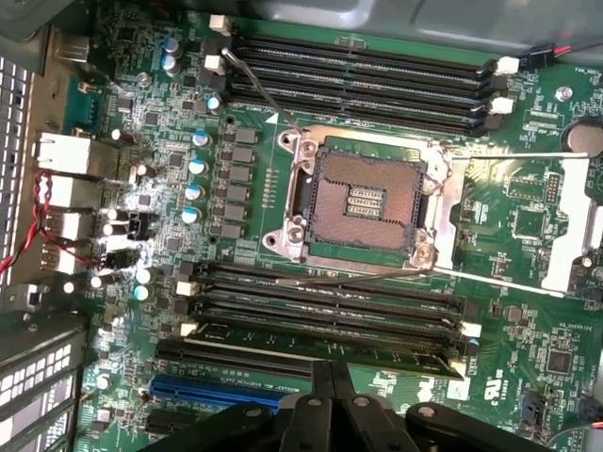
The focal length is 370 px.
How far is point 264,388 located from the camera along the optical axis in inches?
8.20

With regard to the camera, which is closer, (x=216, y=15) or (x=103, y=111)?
(x=216, y=15)

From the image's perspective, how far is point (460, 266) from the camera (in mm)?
205

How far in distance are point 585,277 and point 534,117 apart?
3.67 inches

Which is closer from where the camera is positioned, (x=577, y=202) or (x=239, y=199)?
(x=577, y=202)

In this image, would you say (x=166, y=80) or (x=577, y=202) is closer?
(x=577, y=202)

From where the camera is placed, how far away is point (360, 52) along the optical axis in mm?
199

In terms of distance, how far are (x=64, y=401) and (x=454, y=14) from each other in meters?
0.283

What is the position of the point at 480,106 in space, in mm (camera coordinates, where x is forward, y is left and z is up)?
(194, -95, 65)

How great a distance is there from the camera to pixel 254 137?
0.198 meters

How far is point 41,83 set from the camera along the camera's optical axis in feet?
0.568

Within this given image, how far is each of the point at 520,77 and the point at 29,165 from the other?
0.256 m

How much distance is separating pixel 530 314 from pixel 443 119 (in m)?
0.119

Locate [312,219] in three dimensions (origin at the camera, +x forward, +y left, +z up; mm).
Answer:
(202, -6, 6)

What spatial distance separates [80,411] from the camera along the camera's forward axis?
21.0 centimetres

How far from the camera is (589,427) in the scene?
0.200 meters

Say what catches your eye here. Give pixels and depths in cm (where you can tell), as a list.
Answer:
- green strip (320, 342): 19.7 cm
- CPU socket (364, 203): 20.4 cm
- raised lever wire (528, 154)

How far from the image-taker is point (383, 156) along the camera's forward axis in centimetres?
20.3
